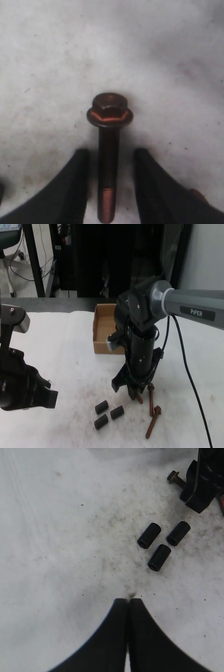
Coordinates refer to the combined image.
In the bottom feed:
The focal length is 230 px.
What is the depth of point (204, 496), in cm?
27.6
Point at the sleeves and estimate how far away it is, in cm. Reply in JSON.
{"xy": [159, 557], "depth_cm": 29.7}
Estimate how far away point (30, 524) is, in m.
0.287
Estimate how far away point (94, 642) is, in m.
0.075
